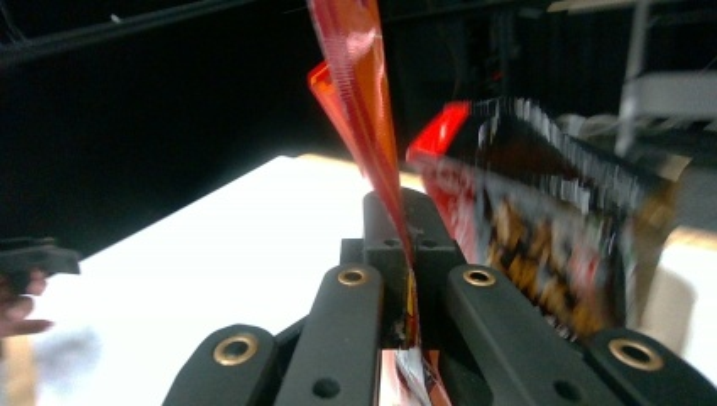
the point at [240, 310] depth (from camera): 42 cm
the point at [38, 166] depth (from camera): 104 cm
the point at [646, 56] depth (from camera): 133 cm
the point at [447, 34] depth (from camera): 142 cm
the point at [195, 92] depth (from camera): 128 cm
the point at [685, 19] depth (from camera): 138 cm
